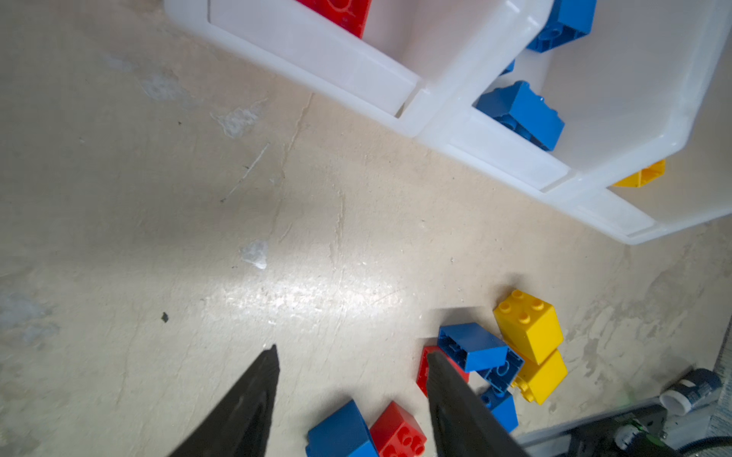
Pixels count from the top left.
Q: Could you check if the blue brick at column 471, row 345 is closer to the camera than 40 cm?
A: Yes.
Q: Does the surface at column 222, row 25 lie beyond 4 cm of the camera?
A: Yes.
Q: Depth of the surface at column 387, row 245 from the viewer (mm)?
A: I'd say 182 mm.
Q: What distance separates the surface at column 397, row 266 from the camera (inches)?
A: 7.4 in from the camera.
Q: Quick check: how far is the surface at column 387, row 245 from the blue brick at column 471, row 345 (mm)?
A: Around 95 mm, point to point.
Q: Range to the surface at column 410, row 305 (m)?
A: The surface at column 410, row 305 sits about 0.197 m away.
